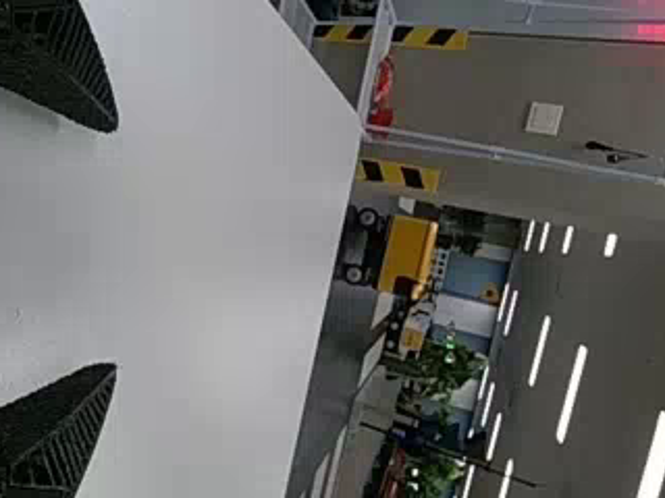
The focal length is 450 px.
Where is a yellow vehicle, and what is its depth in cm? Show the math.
Position in the image: (393, 268)
Edge pixels: (383, 291), (400, 216)
Size in pixels = sqrt((400 - 383)^2 + (291 - 216)^2) = 77 px
Physical size: about 70.1 cm
Distance from the camera = focal length * physical size / size in pixels = 450 * 70.1 / 77 = 409.7 cm
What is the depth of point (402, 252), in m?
4.072
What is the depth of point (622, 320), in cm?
469.7
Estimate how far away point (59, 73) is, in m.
0.130
